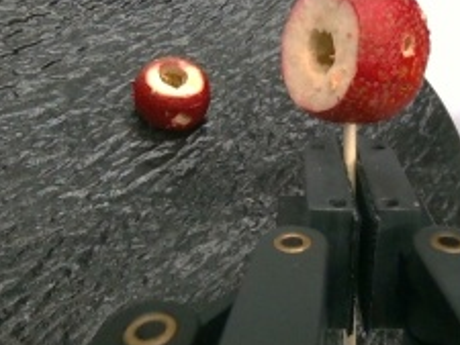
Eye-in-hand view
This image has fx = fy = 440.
> Would turning the camera left reduce the error in centring the black slate plate at pixel [58, 213]?
Yes
> Where should a robot be, left or right of the black slate plate at pixel [58, 213], to push it away from the side edge of the picture it's nearest?
Left
